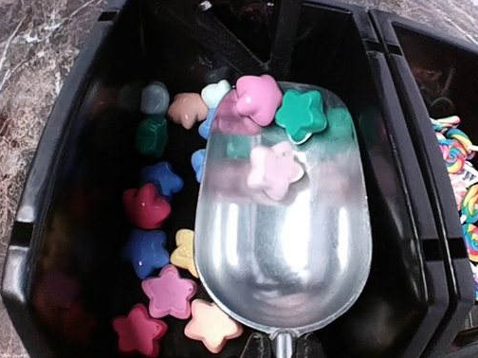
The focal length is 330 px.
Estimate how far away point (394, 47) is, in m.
0.130
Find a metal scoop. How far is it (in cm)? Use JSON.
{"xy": [283, 263], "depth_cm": 10.6}
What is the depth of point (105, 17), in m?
0.105
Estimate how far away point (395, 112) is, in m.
0.111
